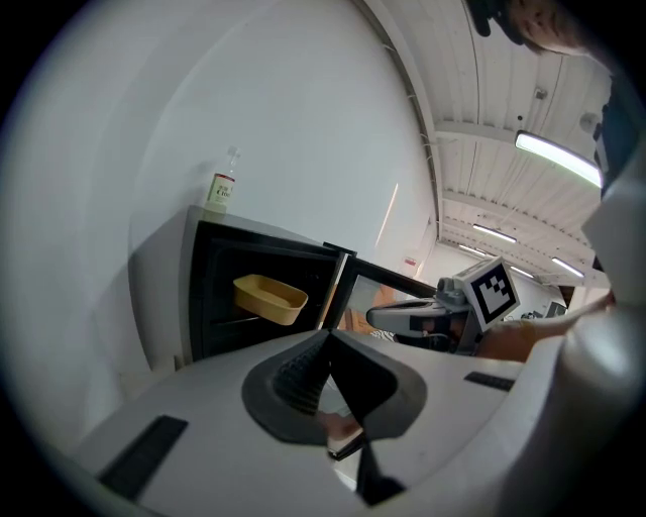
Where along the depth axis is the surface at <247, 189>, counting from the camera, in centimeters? 50.2cm.
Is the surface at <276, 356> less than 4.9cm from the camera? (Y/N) N
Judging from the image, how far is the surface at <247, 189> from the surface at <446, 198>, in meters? roughly 3.818m
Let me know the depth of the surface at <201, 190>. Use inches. It's 15.4in away.
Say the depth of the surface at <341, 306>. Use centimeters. It's roughly 44.2cm from the lens.
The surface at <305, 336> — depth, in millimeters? About 94mm from the camera.
